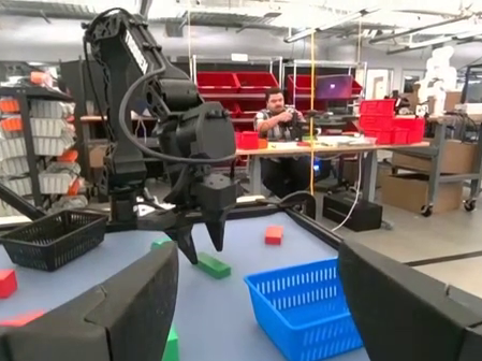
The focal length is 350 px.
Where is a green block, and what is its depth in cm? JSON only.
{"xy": [209, 264], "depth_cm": 53.0}
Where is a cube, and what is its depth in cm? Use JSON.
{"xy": [0, 285], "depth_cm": 46.1}
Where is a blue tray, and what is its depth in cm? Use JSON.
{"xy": [303, 315], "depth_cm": 41.8}
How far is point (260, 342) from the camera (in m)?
0.38
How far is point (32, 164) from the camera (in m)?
2.51
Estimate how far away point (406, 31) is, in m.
4.71
